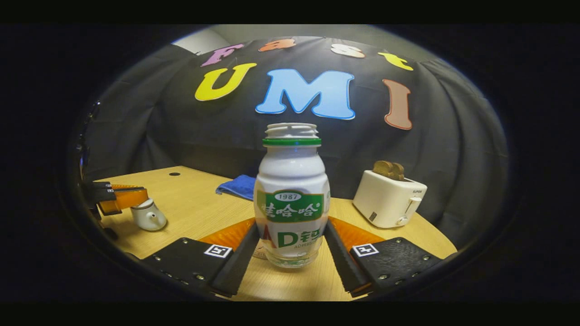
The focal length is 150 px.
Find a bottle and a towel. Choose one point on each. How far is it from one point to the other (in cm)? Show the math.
Bottle: pixel (291, 187), depth ~ 9.5 cm
Towel: pixel (238, 187), depth ~ 43.6 cm
Gap in the image plane ~ 15.1 cm
Depth gap = 43.6 - 9.5 = 34.1 cm
Distance = sqrt(gap in the image plane**2 + depth gap**2) = sqrt(15.1**2 + 34.1**2) = 37.3 cm
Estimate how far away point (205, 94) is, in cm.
52.0
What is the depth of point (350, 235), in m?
0.10
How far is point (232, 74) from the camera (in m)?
0.48
